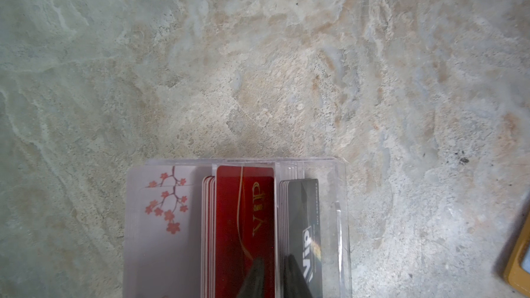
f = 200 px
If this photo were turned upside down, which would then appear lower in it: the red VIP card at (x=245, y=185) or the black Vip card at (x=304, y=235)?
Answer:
The red VIP card
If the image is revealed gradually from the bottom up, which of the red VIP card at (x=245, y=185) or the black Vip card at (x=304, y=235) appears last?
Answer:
The red VIP card
